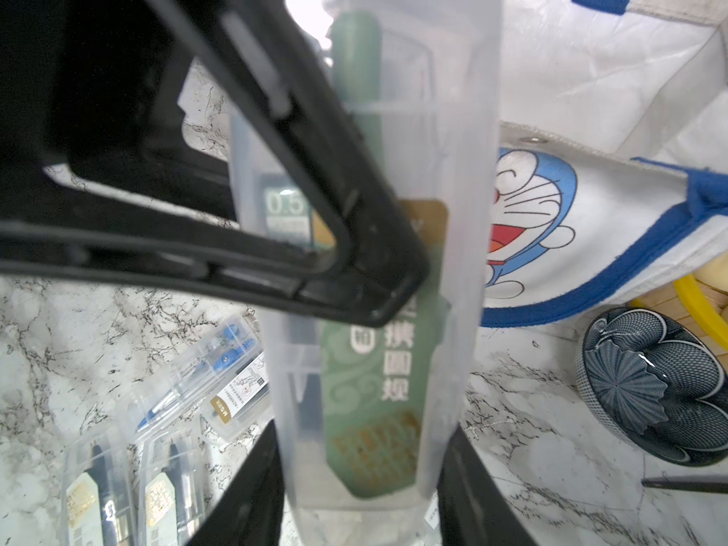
The forward offset of the dark patterned bowl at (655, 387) from the gripper's fingertips along the gripper's pointing direction is 5.6 inches.
The left-right offset of the dark patterned bowl with respect to the end effector is 10.7 inches to the right.
